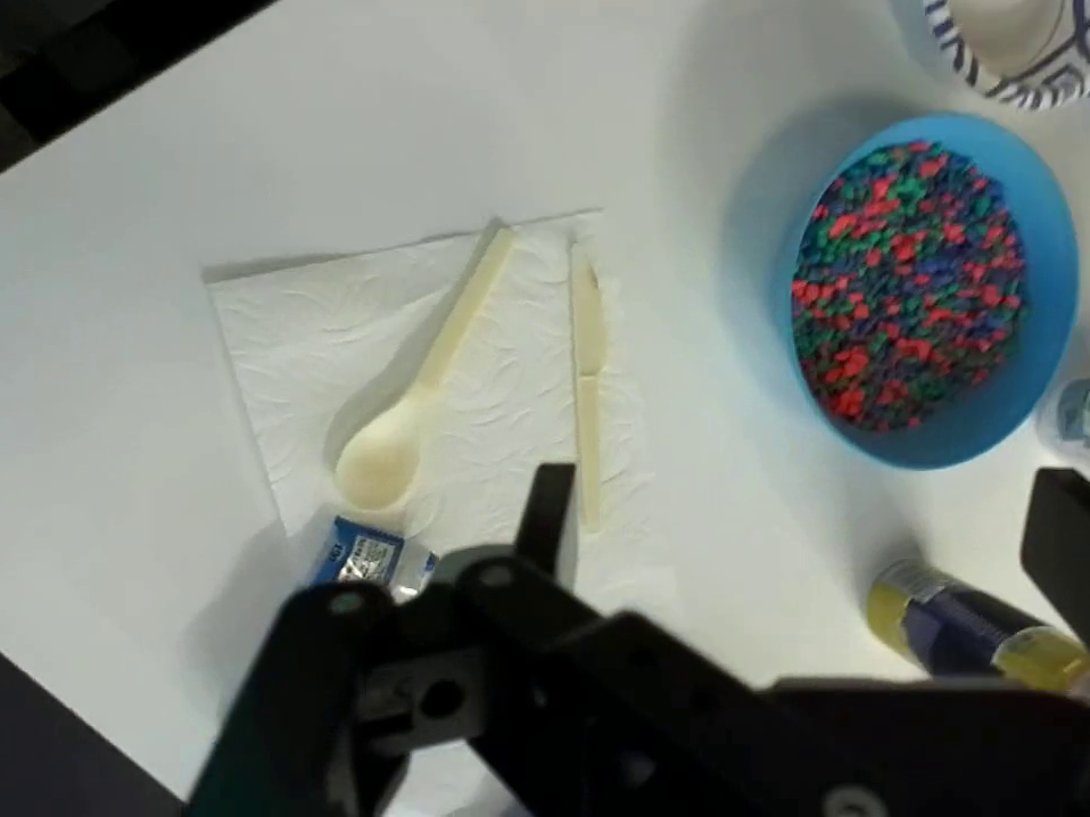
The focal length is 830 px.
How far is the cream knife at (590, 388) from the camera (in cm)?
42.1
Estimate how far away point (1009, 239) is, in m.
0.445
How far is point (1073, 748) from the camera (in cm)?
8.6
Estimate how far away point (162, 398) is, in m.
0.354
